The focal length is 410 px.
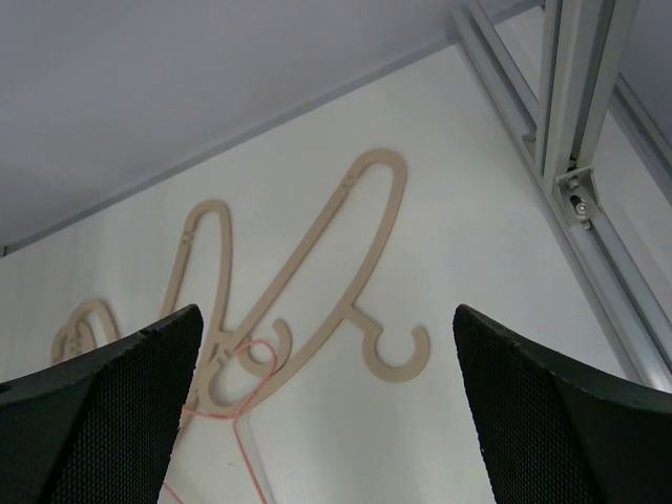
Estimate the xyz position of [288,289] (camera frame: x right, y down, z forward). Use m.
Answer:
(-0.065, 0.046, 0.562)

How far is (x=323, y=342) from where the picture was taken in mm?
515

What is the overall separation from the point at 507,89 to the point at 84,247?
0.753m

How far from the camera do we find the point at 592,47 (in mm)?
267

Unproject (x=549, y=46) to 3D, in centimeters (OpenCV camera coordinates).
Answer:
(15.1, -14.7, 28.7)

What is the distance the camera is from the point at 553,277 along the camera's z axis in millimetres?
444

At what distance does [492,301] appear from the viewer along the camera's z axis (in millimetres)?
458

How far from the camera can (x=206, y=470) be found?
0.515 m

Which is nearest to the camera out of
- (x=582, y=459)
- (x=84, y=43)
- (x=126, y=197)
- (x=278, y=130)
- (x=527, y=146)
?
(x=582, y=459)

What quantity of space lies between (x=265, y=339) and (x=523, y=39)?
537mm

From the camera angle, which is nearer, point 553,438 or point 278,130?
point 553,438

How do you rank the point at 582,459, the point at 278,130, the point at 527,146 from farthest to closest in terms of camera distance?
the point at 278,130
the point at 527,146
the point at 582,459

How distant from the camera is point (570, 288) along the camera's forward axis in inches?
17.07

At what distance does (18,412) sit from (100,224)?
0.812 m

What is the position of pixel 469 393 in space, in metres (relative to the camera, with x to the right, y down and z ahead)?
(0.043, 0.044, 0.132)

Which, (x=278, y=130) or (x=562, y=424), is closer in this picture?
(x=562, y=424)

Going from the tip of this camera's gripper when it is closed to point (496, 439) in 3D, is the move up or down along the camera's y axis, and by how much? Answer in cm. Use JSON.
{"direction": "down", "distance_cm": 2.9}

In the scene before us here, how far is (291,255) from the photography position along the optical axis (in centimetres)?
57.5

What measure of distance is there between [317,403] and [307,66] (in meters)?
0.487

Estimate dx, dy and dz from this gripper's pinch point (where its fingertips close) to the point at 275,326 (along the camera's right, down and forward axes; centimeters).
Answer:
(-7.6, 7.4, 39.8)

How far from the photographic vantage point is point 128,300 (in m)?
0.669

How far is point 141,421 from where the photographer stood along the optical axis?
10.0 cm

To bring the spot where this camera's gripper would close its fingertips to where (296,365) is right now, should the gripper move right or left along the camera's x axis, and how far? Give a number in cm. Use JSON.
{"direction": "left", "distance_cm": 4.6}

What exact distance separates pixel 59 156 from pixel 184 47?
0.312 meters

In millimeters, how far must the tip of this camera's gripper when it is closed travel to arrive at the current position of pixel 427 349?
345

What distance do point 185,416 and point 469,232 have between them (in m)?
0.440

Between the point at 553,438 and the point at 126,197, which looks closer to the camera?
the point at 553,438
